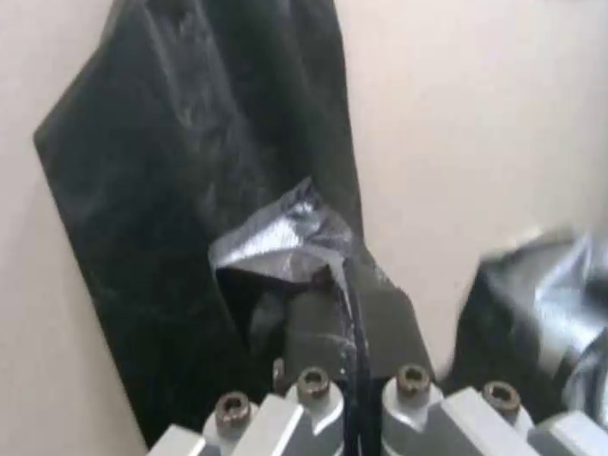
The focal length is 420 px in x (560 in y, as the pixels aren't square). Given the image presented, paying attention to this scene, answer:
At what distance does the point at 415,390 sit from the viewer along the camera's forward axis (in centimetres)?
9.4

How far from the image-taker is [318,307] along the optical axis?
0.123 metres

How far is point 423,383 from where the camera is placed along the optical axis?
3.74 inches

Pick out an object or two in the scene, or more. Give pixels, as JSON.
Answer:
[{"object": "film", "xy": [288, 234]}]

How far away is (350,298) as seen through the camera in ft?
0.400
